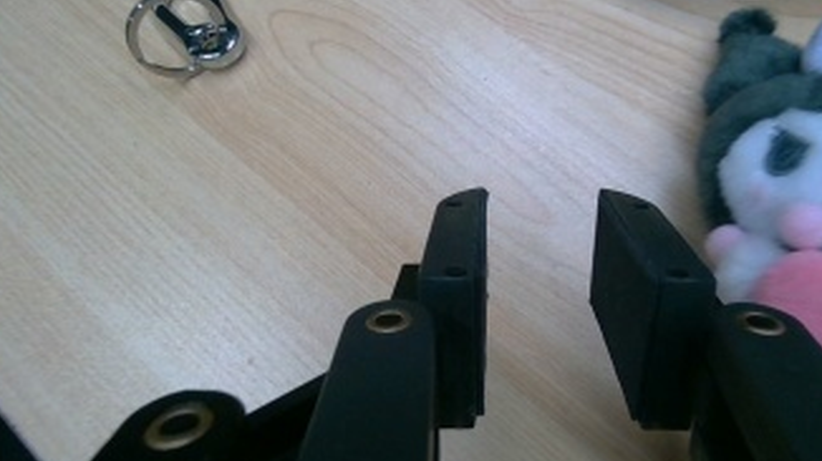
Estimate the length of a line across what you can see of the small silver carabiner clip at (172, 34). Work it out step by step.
True span ≈ 3.5 cm
Edges: (134, 57), (223, 4)
Span in pixels = √((223 − 134)² + (57 − 4)²) = 104 px
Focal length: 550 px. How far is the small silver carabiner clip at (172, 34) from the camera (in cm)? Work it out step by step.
Distance = focal length × true span / span in pixels = 550 × 3.5 / 104 = 18.5 cm
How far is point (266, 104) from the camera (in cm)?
18.1
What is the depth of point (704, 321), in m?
0.076
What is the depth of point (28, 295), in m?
0.158
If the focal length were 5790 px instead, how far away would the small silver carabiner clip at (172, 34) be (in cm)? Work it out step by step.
Distance = focal length × true span / span in pixels = 5790 × 3.5 / 104 = 194.9 cm
